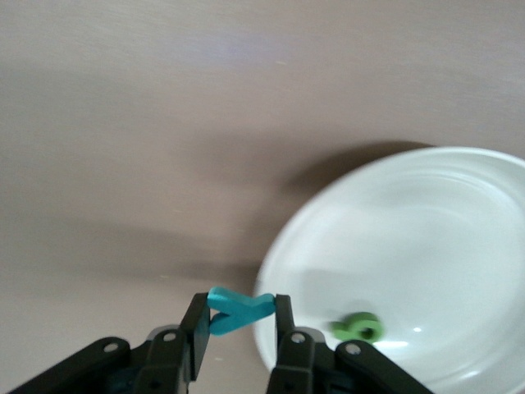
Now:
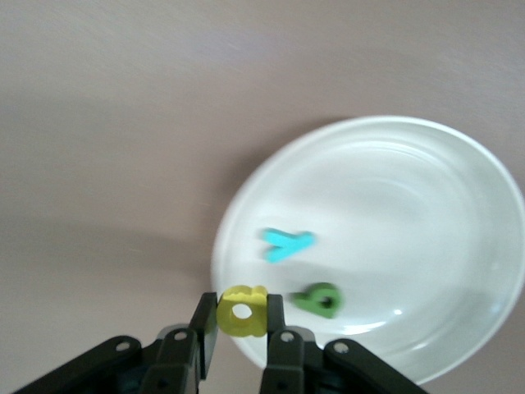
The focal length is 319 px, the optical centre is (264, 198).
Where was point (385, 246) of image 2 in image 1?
[432, 275]
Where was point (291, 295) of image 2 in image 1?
[330, 324]
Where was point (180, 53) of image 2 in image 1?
[225, 70]
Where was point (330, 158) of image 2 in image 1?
[383, 186]
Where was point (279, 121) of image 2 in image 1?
[329, 145]
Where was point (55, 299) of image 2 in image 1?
[79, 326]
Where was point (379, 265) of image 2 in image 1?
[424, 294]
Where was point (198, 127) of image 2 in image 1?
[242, 150]
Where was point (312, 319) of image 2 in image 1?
hidden
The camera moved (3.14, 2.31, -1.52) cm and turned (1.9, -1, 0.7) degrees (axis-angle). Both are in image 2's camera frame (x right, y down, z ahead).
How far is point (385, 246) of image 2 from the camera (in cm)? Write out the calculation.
Same point in image 1: (432, 275)
Lens distortion: small
With the camera's turn undone = (432, 275) rotated by (-1.9, 1, -0.7) degrees = (442, 285)
Parallax in x = 442 - 385 = 57 px
Pixels from centre = 442 - 264 = 178 px
Depth = (focal length · move right - pixels from centre · move ahead) / parallax = (319 · 3.14 - 178 · (-1.52)) / 57 = (1001.66 - (-270.56)) / 57 = 1272.22 / 57 = 22.3 cm
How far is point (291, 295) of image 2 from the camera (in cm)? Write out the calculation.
Same point in image 1: (330, 324)
Lens distortion: small
With the camera's turn undone = (330, 324) rotated by (-1.9, 1, -0.7) degrees = (338, 336)
Parallax in x = 338 - 291 = 47 px
Pixels from centre = 338 - 264 = 74 px
Depth = (focal length · move right - pixels from centre · move ahead) / parallax = (319 · 3.14 - 74 · (-1.52)) / 47 = (1001.66 - (-112.48)) / 47 = 1114.14 / 47 = 23.7 cm
